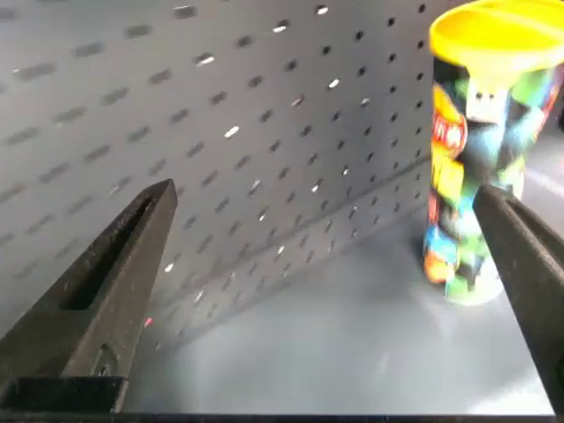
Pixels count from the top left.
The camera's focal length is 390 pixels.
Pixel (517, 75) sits 17.3 cm from the camera.
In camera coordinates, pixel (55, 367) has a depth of 6.5 cm.
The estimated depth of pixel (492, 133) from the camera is 19.5 cm.
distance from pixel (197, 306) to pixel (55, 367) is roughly 25.8 cm
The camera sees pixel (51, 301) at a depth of 7.9 cm.
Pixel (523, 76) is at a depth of 17.3 cm.
